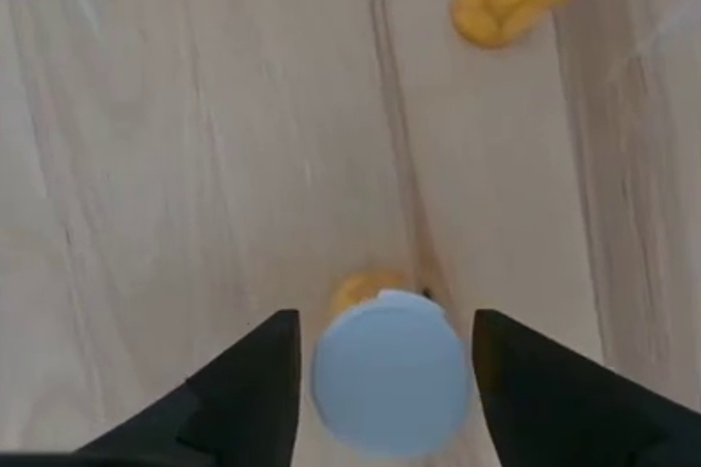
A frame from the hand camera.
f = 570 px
| the white cap at [390, 373] est. width | 2.6cm |
| the white cap at [390, 373] depth from viewpoint | 9.3cm |
